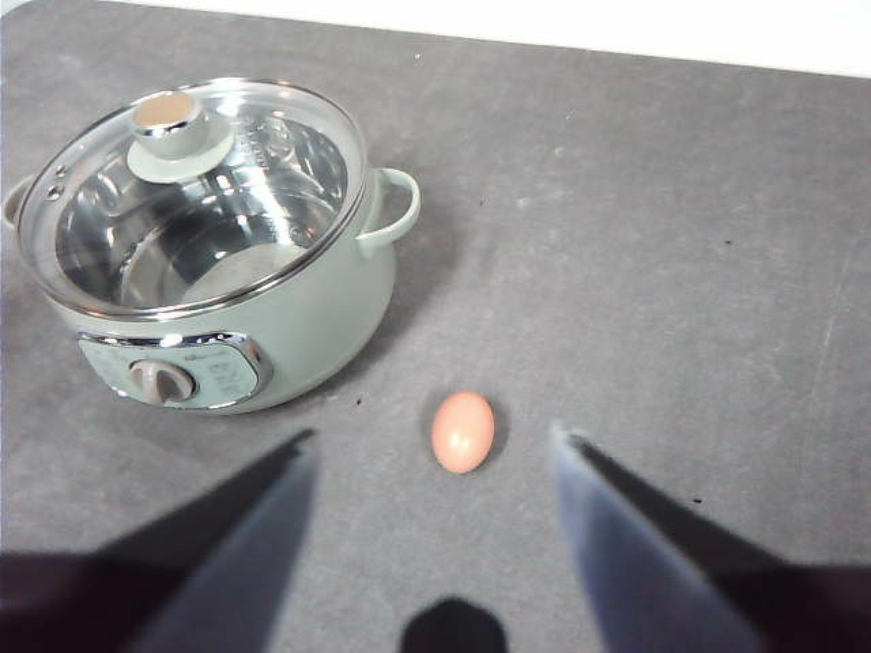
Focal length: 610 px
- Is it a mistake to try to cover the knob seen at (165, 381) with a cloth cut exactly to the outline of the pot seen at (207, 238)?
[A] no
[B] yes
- [A]
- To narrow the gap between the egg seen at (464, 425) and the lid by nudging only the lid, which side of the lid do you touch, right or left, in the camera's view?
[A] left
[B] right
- [A]
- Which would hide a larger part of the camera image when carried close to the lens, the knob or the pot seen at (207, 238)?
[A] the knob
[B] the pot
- [B]
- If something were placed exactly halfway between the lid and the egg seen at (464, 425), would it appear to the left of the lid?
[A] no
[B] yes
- [A]
